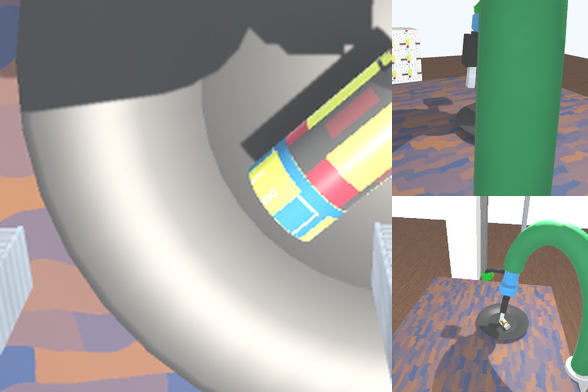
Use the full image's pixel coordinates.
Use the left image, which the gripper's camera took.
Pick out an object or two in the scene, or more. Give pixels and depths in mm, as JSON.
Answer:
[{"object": "battery", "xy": [348, 147], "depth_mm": 201}]

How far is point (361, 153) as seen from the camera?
0.200 meters

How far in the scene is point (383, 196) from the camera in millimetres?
231

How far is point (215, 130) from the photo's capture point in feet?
0.759

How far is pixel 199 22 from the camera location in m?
0.219
